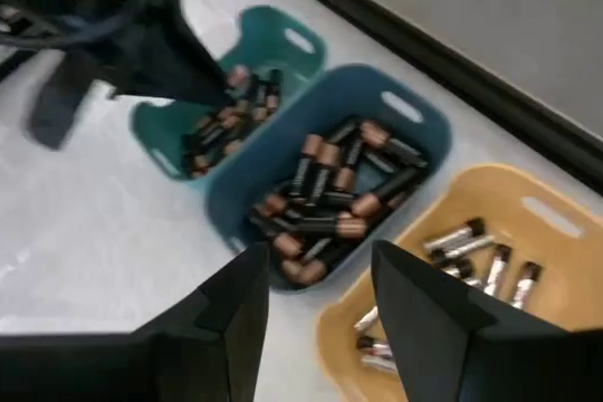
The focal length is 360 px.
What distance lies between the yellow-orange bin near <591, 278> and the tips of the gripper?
approximately 17.5 cm

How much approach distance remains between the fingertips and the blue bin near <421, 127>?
approximately 15.0 cm

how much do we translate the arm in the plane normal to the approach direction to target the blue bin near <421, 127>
8.0 cm right, 1.5 cm up

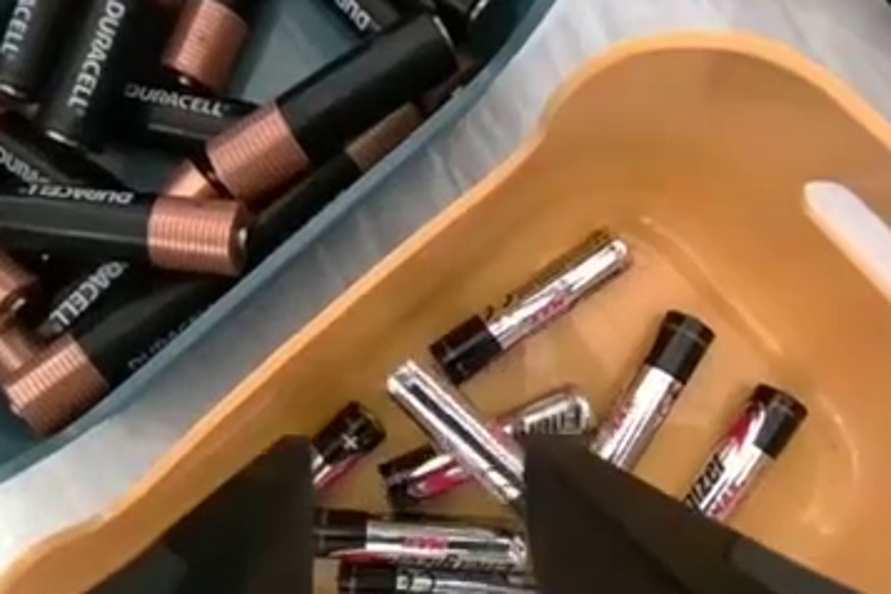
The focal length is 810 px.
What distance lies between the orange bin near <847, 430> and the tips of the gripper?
approximately 8.7 cm

